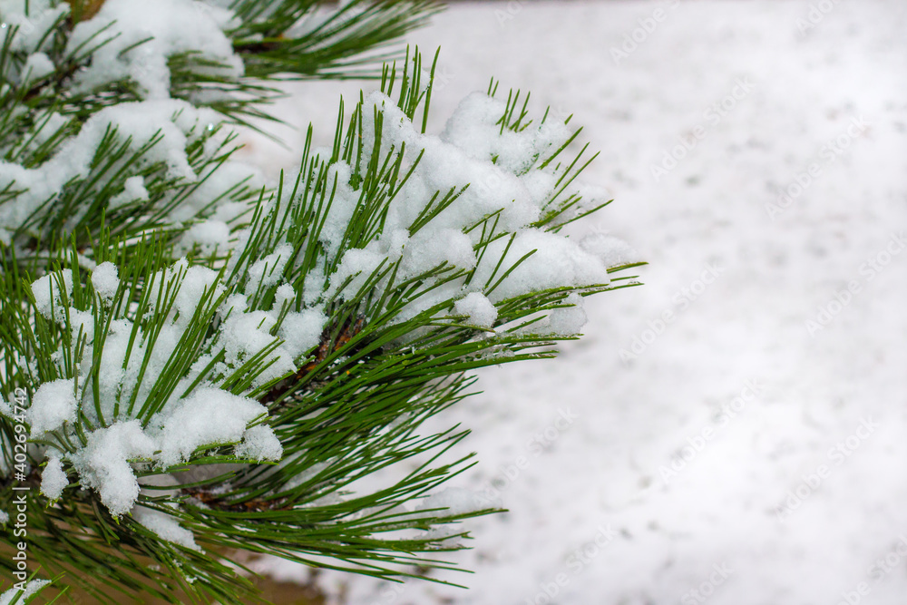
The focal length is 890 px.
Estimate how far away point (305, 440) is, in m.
0.448
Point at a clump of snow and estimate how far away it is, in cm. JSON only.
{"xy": [540, 265], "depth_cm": 40.5}
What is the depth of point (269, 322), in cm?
40.1
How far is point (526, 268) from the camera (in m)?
0.408
